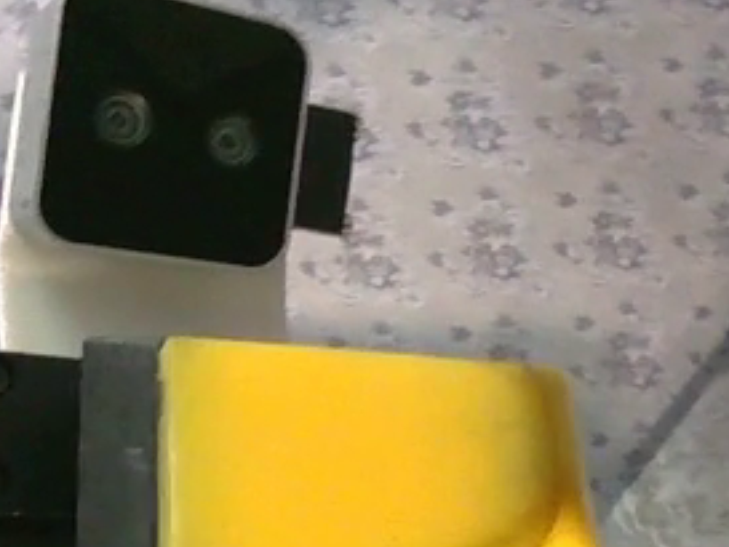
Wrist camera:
<question>Is the point at (532, 438) in front of the point at (473, 273), as seen from the camera?</question>
<answer>Yes.</answer>
<question>How far is the point at (580, 41) from me, looking through this camera (meters)? A rough figure will do.</question>
<answer>I'd estimate 0.70 m.</answer>
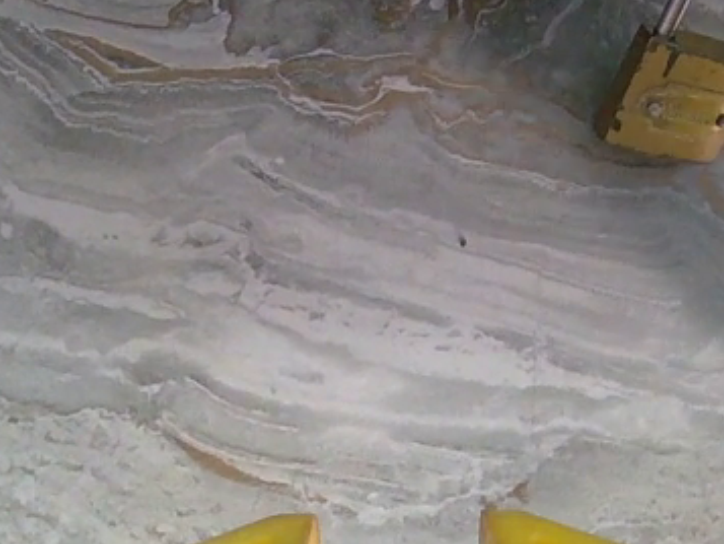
<question>Is the point at (31, 183) in front of the point at (652, 486), as seen from the camera?</question>
<answer>Yes.</answer>
<question>How far is the padlock seen at (680, 96) from me, looking through this camera (meters)? A rough figure will do.</question>
<answer>I'd estimate 0.17 m.</answer>
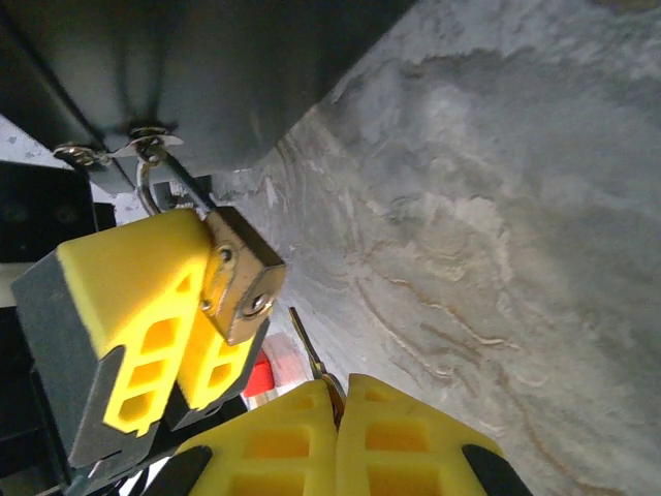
<question>Is the small brass padlock seen at (240, 278) in front of the point at (554, 428), as seen from the camera?</question>
<answer>No.</answer>
<question>How far is the point at (469, 194) from me, looking through this camera (meters)? A rough figure will do.</question>
<answer>I'd estimate 0.08 m.</answer>
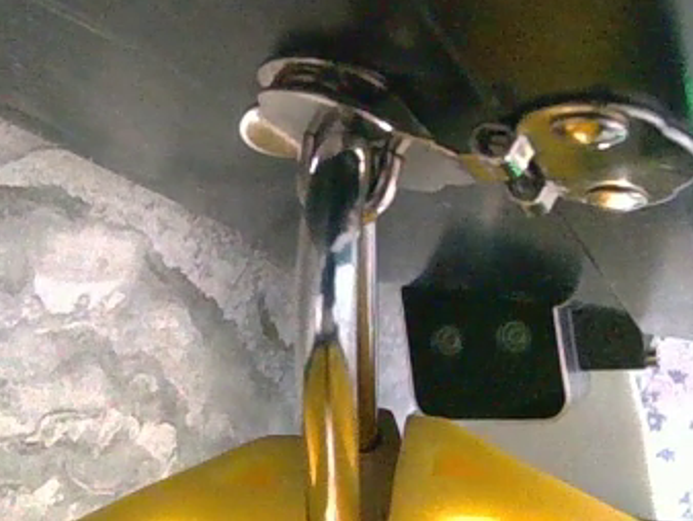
<question>Is the point at (308, 103) in front of the point at (269, 380), as seen from the camera?</question>
<answer>Yes.</answer>
<question>How far is the hasp seen at (361, 105) from me, looking through this camera (meters)? A rough figure will do.</question>
<answer>I'd estimate 0.07 m.</answer>
